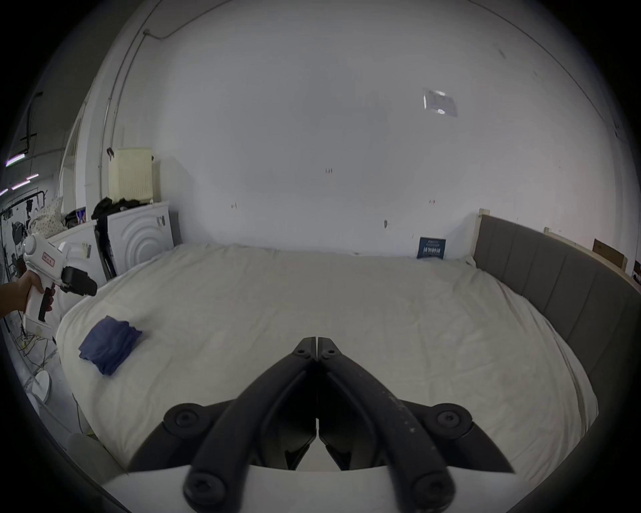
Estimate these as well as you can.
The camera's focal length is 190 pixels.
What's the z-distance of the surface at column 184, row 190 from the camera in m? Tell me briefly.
Somewhere near 1.212 m.
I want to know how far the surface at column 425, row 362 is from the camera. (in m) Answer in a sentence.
Its depth is about 0.350 m.
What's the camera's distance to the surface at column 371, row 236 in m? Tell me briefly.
Roughly 1.088 m.
